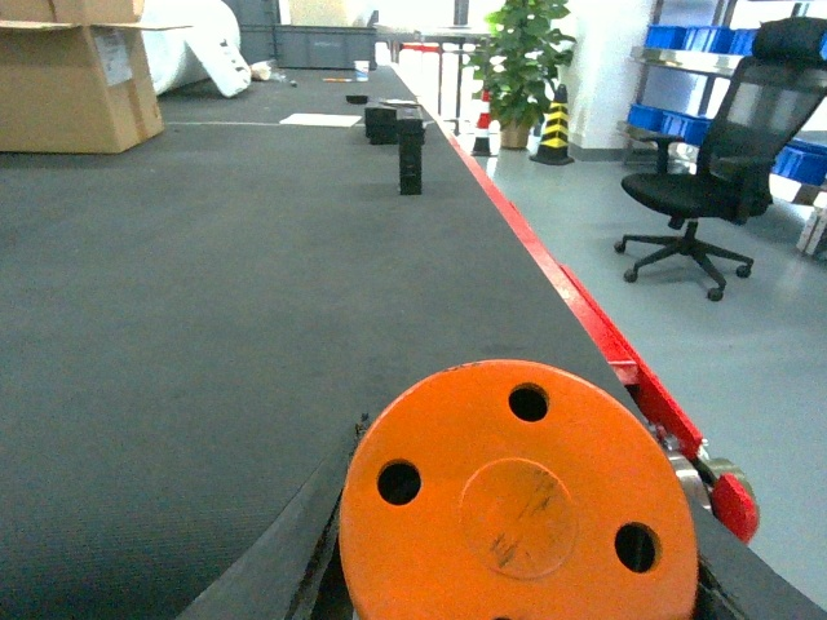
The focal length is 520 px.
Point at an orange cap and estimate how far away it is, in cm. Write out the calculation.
Position in the image: (517, 499)
Endpoints: (344, 490), (682, 490)
Apparent size = 682 − 344 = 338 px
Actual size ≈ 4.3 cm
Depth = focal length × actual size / apparent size = 520 × 4.3 / 338 = 6.6 cm
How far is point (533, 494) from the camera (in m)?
0.064
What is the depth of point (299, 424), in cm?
42.0
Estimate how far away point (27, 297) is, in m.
0.583
